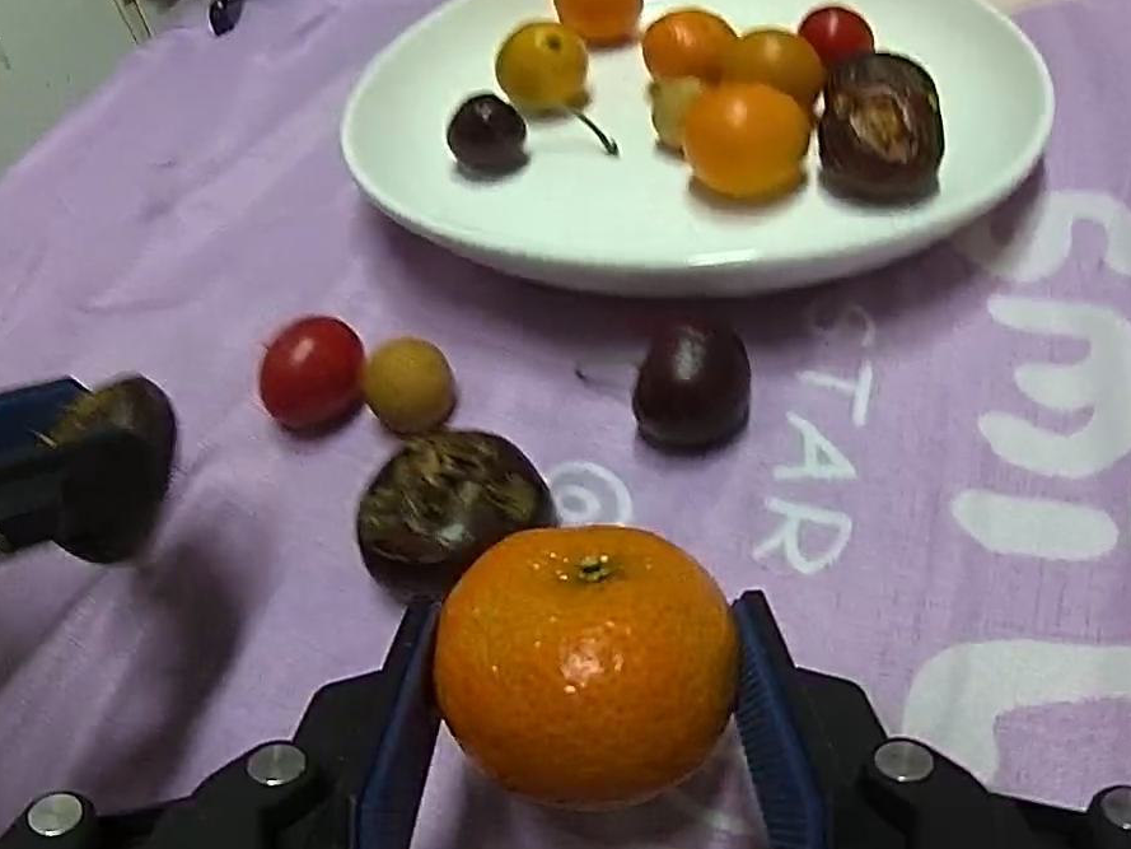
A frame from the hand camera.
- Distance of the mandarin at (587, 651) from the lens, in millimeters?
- The depth is 98 mm.
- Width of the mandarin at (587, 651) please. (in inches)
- About 1.7 in.
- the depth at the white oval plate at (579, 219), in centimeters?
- About 24.3 cm.
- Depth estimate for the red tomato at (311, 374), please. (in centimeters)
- Somewhere near 20.2 cm.
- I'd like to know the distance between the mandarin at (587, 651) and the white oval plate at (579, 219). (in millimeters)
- It comes to 172 mm.
